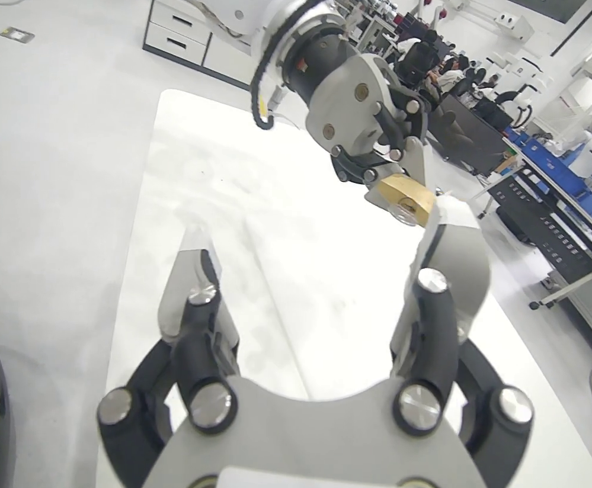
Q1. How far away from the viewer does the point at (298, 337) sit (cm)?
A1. 30.2 cm, roughly.

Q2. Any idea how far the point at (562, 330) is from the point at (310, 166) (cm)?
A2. I'd say 260.3 cm.

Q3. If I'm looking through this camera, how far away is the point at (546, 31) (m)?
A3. The point at (546, 31) sits about 4.234 m away.

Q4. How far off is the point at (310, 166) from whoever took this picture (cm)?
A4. Maybe 51.6 cm.

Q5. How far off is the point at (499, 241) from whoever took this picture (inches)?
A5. 99.8 in, roughly.

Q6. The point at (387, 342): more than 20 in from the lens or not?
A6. no

